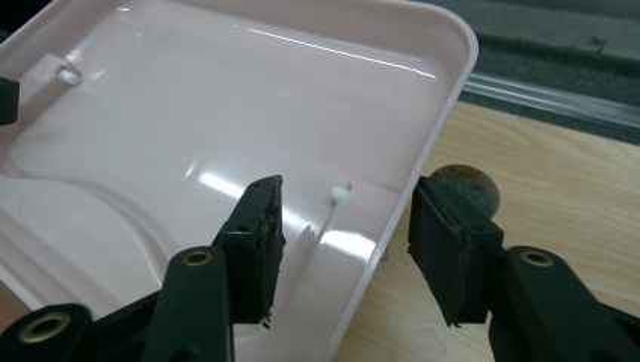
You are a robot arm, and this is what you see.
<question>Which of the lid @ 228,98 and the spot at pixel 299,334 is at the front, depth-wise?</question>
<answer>spot at pixel 299,334</answer>
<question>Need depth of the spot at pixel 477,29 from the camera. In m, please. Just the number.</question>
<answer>1.182</answer>
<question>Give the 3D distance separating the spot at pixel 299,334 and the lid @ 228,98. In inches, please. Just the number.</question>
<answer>5.0</answer>
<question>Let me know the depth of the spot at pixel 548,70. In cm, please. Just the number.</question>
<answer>103.3</answer>
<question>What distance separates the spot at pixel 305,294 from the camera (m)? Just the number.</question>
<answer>0.099</answer>
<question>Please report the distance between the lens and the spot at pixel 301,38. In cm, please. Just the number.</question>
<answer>18.2</answer>
